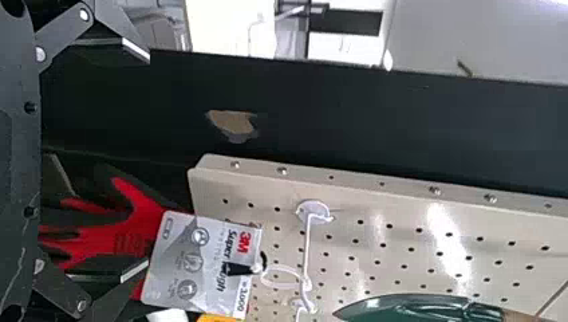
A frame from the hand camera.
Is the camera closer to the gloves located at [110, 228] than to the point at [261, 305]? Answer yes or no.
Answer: yes
